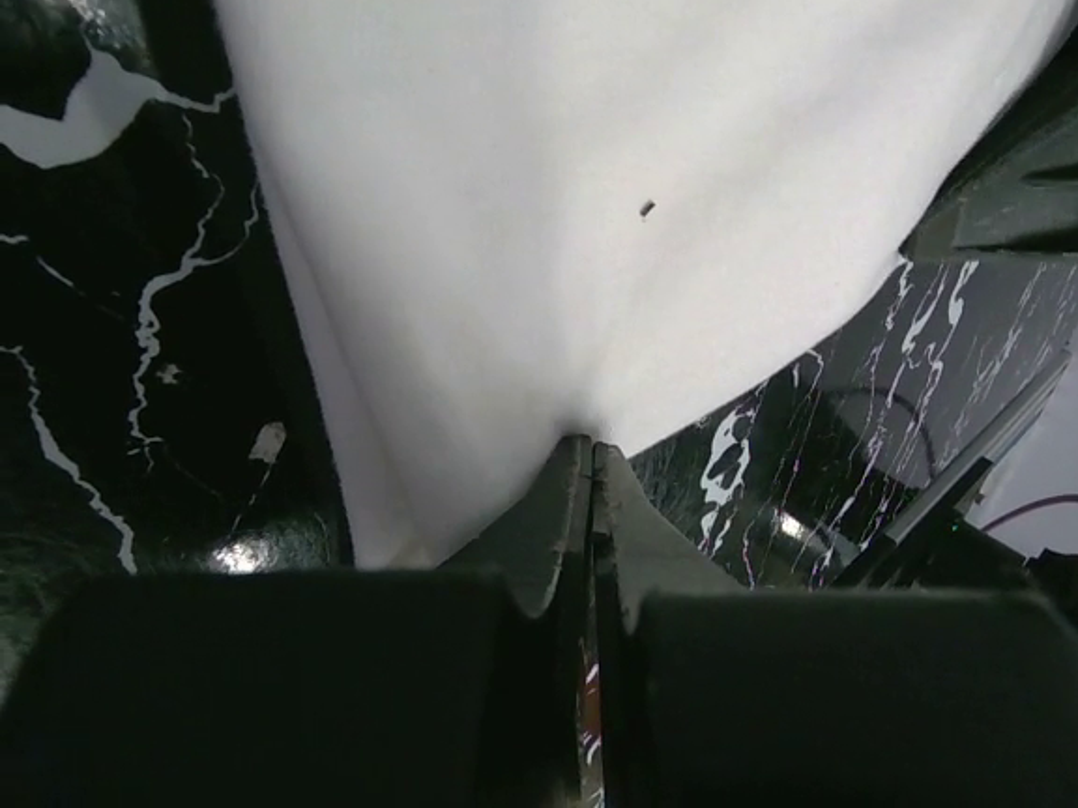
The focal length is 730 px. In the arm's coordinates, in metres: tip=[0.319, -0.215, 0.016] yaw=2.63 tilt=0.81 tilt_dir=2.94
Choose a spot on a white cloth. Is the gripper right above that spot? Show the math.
White cloth: at (618, 154)
Where the gripper would land: (574, 447)
Offset right in the image ≈ 0.009 m
Offset up in the image ≈ 0.061 m
Image right, in the arm's axes = (cos(yaw), sin(yaw)) = (cos(2.63), sin(2.63)) = (-0.872, 0.490)
Image up, in the arm's axes = (-sin(yaw), cos(yaw)) = (-0.490, -0.872)
Move = offset right * image right + offset up * image up = 0.009 * (-0.872, 0.490) + 0.061 * (-0.490, -0.872) = (-0.038, -0.049) m
New position = tip + move = (0.319, -0.215) + (-0.038, -0.049) = (0.281, -0.264) m
Distance to move = sqrt((-0.038)^2 + (-0.049)^2) = 0.062 m
Lined up (within 0.02 m)? 0.062 >= 0.02, so no
